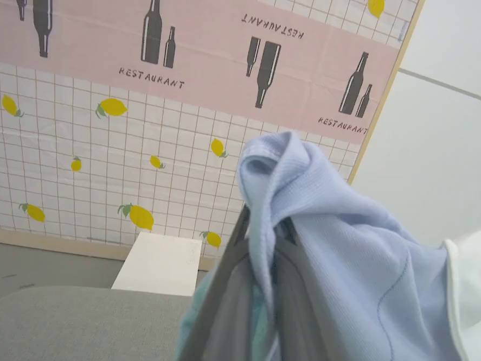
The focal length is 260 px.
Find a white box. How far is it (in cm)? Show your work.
Position in the image: (160, 263)
Endpoints: (126, 258), (197, 272)
Apparent span = sqrt((197 - 126)^2 + (272 - 258)^2) = 72 px
True span: about 21.7 cm
Depth = focal length * true span / apparent span = 260 * 21.7 / 72 = 78.4 cm
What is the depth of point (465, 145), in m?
1.115
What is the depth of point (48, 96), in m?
0.704
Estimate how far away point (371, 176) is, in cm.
112.6
